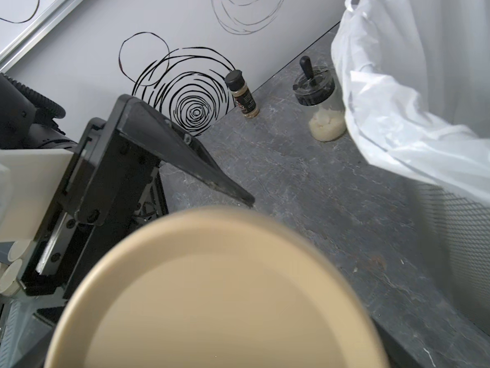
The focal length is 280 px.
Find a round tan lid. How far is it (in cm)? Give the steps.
Location: (213, 318)
Opposite edges: (65, 310), (364, 310)
Apparent size = 364 - 65 = 299 px
Physical size ≈ 6.7 cm
Distance = focal length * physical size / apparent size = 280 * 6.7 / 299 = 6.3 cm
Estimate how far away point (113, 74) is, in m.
0.665
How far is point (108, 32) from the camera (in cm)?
61.7
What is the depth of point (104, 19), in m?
0.602
